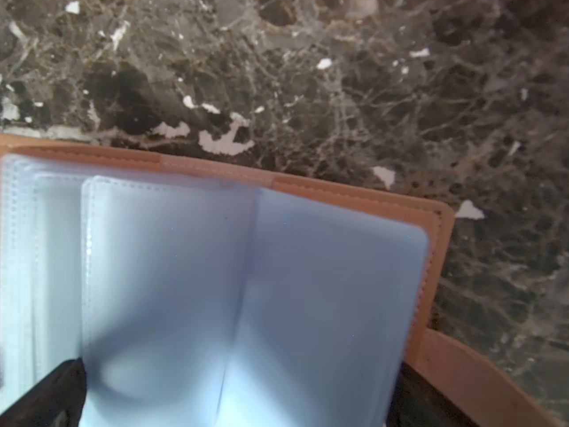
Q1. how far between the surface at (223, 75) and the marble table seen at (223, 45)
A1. 1.0 cm

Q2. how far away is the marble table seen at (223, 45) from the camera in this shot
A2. 10.4 cm

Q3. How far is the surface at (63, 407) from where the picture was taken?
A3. 7.4 cm

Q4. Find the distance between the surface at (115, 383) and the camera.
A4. 8.9 cm

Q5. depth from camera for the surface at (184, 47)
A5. 10.4 cm

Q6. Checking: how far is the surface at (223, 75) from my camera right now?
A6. 10.6 cm

